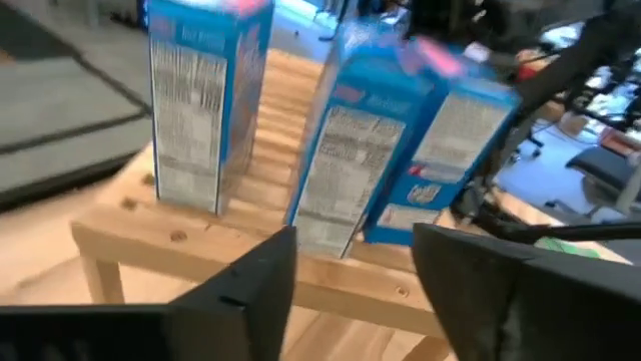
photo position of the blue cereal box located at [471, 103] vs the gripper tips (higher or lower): Higher
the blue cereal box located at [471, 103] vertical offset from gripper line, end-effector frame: Up 3.8cm
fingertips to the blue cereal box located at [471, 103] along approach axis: 7.0cm
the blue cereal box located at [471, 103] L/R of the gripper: Right
